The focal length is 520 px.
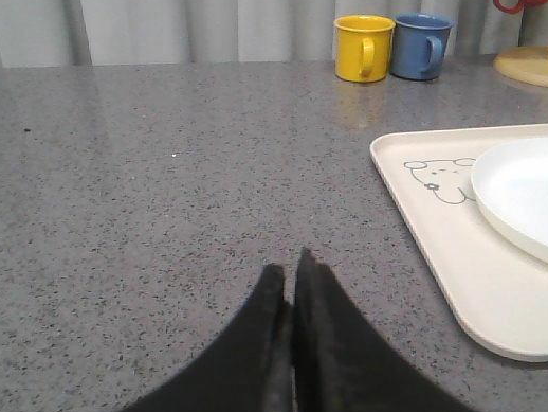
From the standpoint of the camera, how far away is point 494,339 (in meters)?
0.279

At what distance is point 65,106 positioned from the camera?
606mm

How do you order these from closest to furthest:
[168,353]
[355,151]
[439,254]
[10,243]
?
[168,353], [439,254], [10,243], [355,151]

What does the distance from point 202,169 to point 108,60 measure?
35.0cm

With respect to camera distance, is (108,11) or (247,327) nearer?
(247,327)

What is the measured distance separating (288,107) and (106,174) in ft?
0.738

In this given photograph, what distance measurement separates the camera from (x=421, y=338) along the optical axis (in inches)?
11.65

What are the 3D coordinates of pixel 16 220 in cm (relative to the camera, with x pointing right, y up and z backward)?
(-19.4, -1.1, -40.7)

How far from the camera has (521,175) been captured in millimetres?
445

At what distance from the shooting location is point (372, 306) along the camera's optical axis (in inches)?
12.52

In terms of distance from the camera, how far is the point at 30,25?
0.698 m

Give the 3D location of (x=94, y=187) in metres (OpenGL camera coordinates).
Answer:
(-0.150, 0.015, -0.446)

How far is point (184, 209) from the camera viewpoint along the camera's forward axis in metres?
0.415

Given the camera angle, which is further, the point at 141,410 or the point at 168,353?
the point at 168,353

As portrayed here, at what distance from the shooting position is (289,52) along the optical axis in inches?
29.17

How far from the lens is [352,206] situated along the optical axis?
41.3cm

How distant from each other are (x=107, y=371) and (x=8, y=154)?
0.304 metres

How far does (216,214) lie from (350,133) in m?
0.193

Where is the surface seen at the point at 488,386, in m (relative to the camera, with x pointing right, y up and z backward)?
(0.110, -0.092, -0.268)

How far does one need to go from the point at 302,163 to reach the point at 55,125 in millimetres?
272

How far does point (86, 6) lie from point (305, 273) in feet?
2.241

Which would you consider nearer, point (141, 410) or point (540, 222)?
point (141, 410)

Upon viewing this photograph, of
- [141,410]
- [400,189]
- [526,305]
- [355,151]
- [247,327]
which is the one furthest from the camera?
[355,151]
